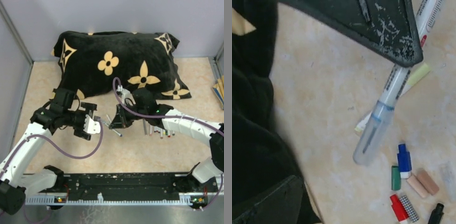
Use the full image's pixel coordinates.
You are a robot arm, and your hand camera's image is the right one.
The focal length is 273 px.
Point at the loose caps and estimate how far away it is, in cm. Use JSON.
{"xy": [409, 206], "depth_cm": 34.1}
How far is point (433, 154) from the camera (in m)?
0.321
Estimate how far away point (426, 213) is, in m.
0.337
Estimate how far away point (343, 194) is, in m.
0.398
